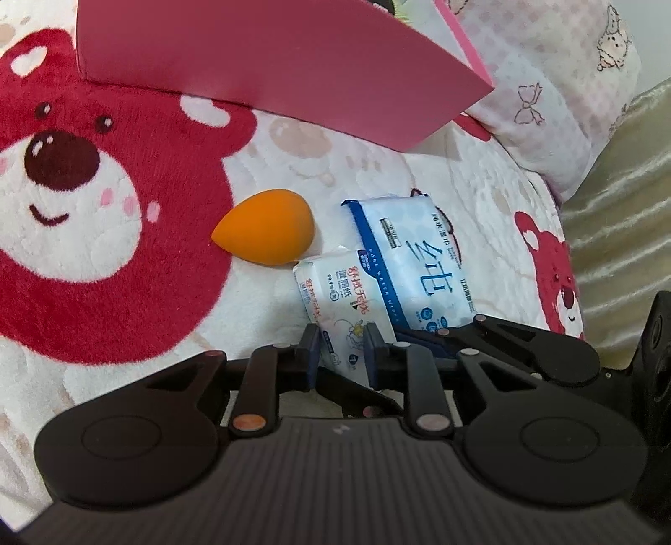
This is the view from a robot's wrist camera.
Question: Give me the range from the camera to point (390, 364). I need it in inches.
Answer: It's 4.1 inches away.

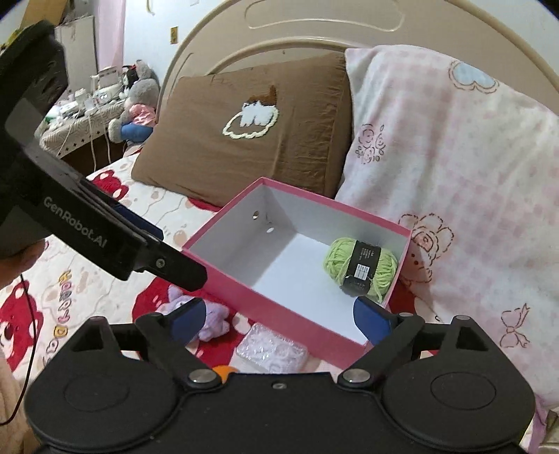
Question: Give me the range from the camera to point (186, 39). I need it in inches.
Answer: It's 25.0 inches away.

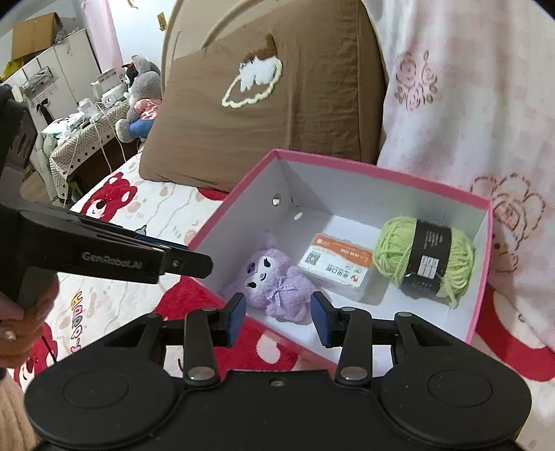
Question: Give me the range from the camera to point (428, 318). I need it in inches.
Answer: It's 10.2 inches away.

